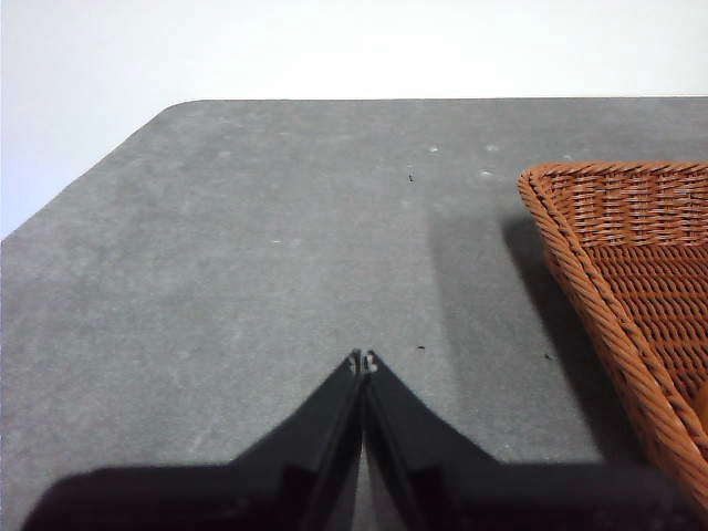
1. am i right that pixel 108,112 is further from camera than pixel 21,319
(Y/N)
Y
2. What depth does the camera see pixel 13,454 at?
Depth: 24.4 cm.
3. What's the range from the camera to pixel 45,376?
That's 28.7 cm.
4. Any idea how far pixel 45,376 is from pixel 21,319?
Estimated: 6.7 cm.
